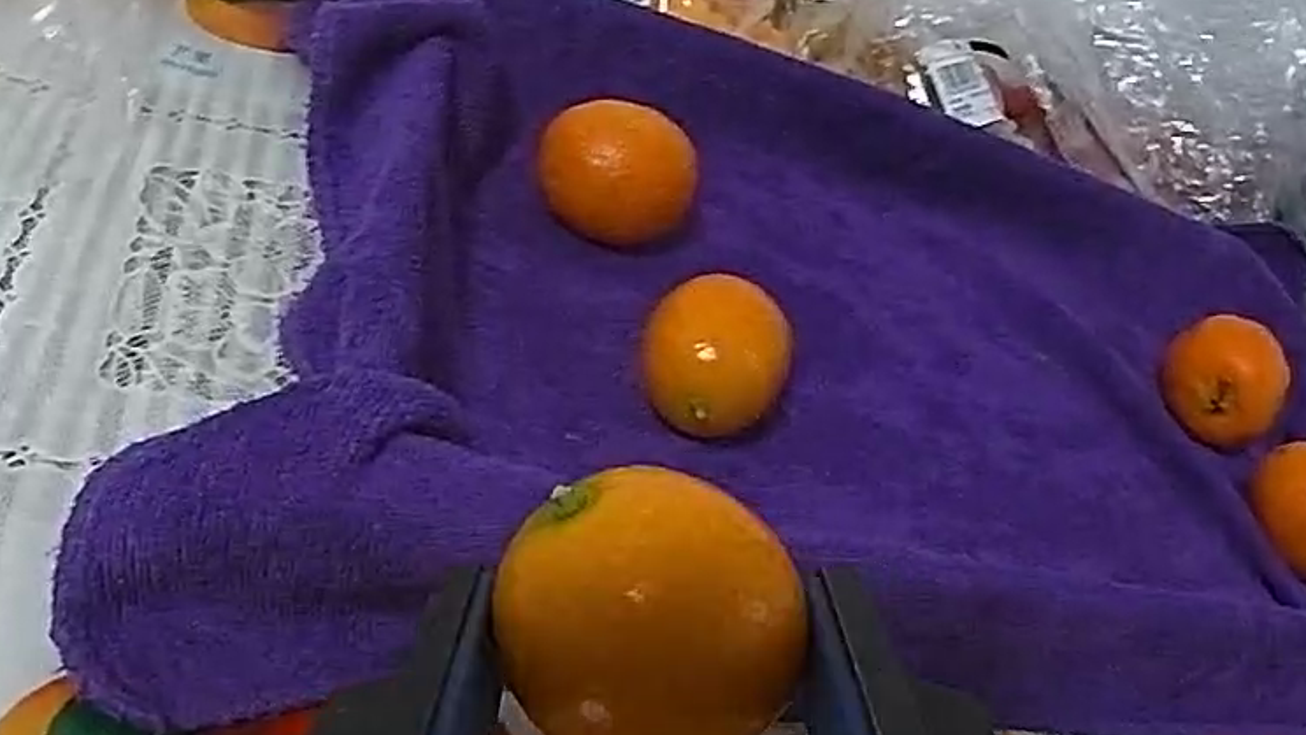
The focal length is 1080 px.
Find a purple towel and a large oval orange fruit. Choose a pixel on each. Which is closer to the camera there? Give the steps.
Purple towel: pixel (973, 437), depth ≈ 26.9 cm
Large oval orange fruit: pixel (718, 342), depth ≈ 21.8 cm
Comparison: 21.8 < 26.9
Closer to the camera: large oval orange fruit
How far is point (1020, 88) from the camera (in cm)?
40.5
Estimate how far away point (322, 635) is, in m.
0.149
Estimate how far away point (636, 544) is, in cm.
10.9
